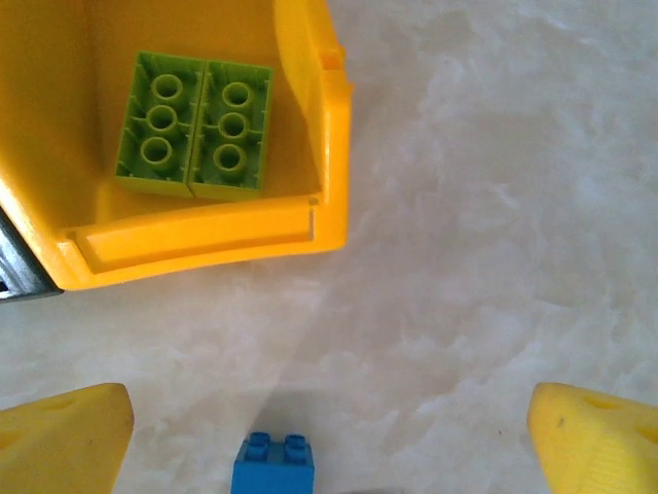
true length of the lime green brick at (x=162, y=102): 7 cm.
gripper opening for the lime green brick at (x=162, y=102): 3 cm.
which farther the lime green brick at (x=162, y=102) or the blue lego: The lime green brick.
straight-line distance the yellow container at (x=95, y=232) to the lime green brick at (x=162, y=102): 7 cm.
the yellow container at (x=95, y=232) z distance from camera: 15 cm.
